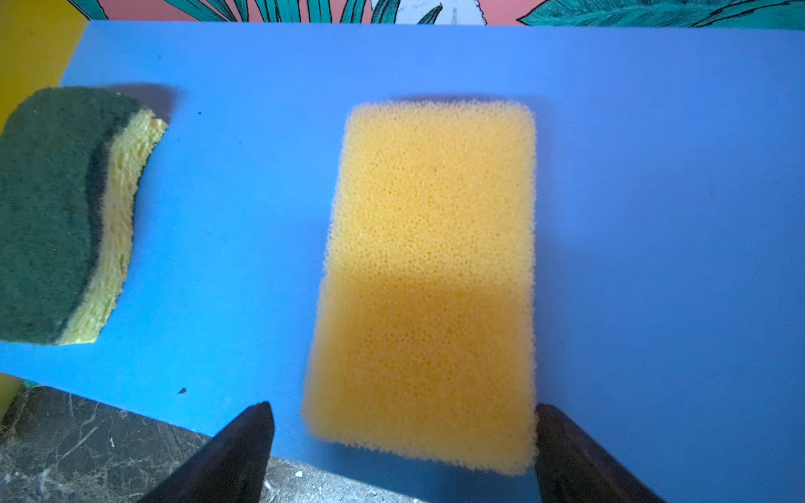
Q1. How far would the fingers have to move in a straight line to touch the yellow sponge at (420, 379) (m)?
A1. I estimate 0.019 metres.

